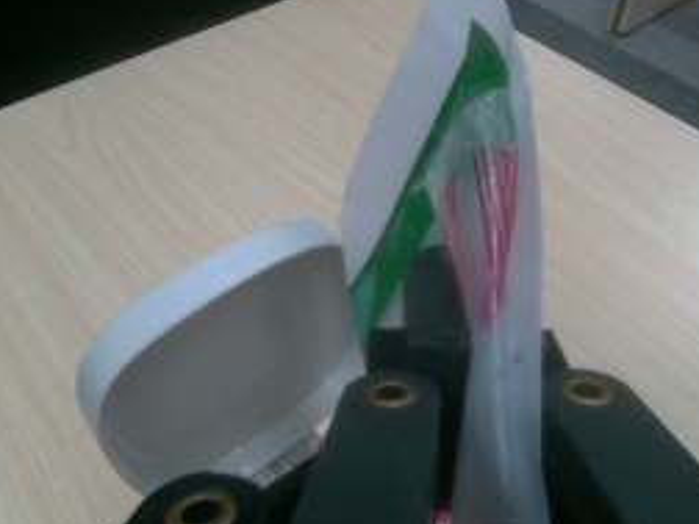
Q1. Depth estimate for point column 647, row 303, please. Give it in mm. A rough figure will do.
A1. Roughly 334 mm.

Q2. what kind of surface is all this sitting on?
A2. a light wood-grain table

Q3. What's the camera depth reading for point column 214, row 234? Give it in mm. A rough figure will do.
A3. It's about 379 mm away.

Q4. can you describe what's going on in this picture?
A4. a dark gripper with brass-coloured fittings is holding a thin, translucent packet with green and pinkish-red markings. a white container lid stands open beside it. they're over a light wood-grain table, with a bit of grey floor visible at the top right.

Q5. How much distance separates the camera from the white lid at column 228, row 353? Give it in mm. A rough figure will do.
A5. It's about 147 mm away.

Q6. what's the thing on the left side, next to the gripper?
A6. it's a white rounded lid that's standing open.

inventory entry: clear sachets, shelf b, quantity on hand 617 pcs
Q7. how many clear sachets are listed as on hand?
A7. 617 pcs

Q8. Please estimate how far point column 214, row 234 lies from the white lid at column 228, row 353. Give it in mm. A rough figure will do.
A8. Just about 241 mm.

